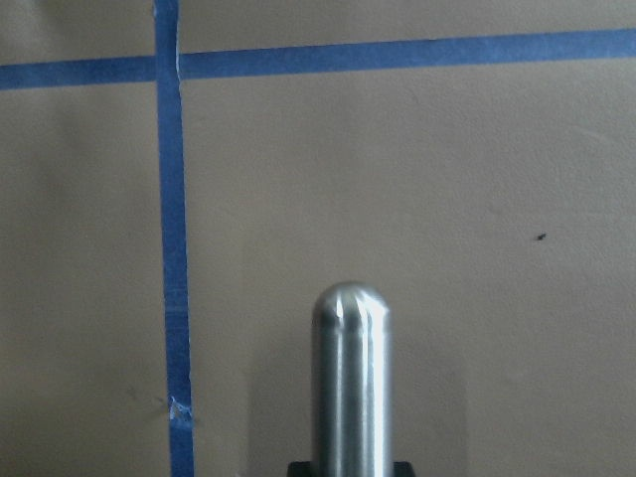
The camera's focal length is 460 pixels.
Range to the surface at (373, 214)?
The range from the camera to the surface at (373, 214) is 0.171 m.
please estimate depth for the surface at (204, 119)
Along the camera's viewing axis, the surface at (204, 119) is 0.175 m out.
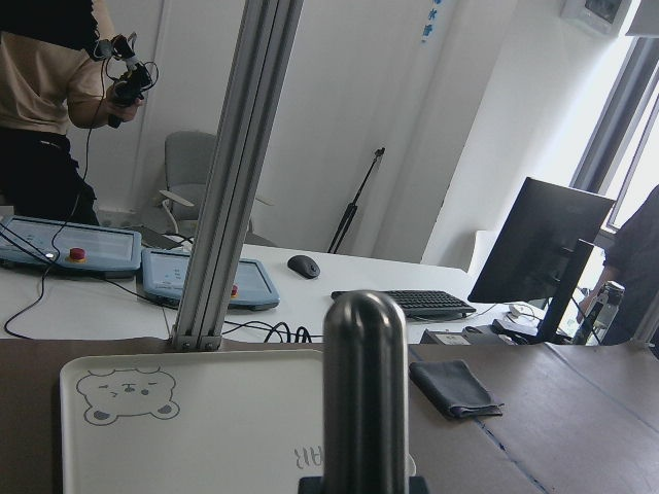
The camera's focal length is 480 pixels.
Range to the surface at (465, 182)?
The range from the camera to the surface at (465, 182) is 2.462 m.
please estimate depth for the surface at (34, 451)
Along the camera's viewing axis, the surface at (34, 451) is 0.455 m out.
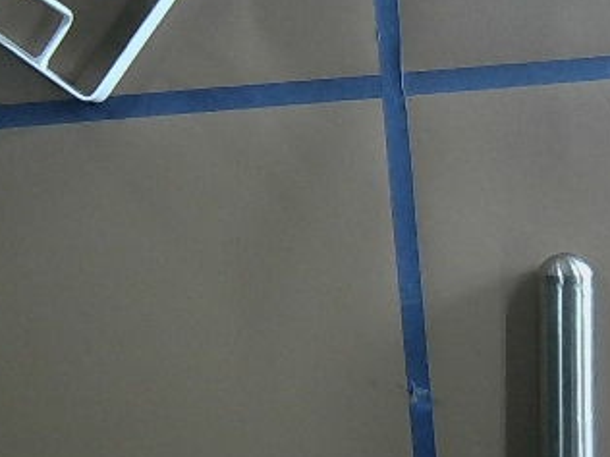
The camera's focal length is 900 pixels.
Range to the surface at (99, 332)?
The range from the camera to the surface at (99, 332) is 0.388 m.
please estimate depth for the surface at (483, 161)
Along the camera's viewing axis, the surface at (483, 161) is 0.374 m out.
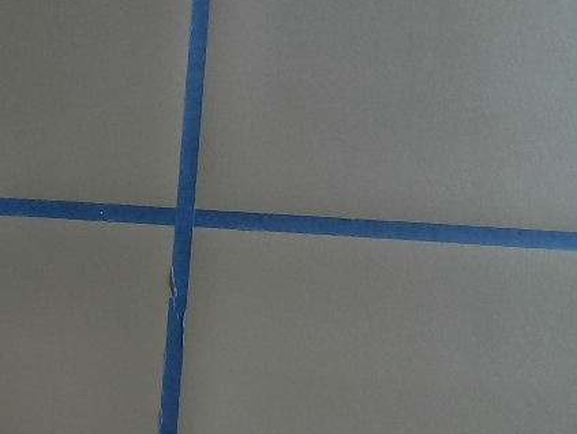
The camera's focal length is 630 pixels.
Range to the surface at (83, 318)?
The range from the camera to the surface at (83, 318) is 0.344 m.
please estimate depth for the surface at (254, 292)
Along the camera's viewing axis, the surface at (254, 292) is 0.347 m out.
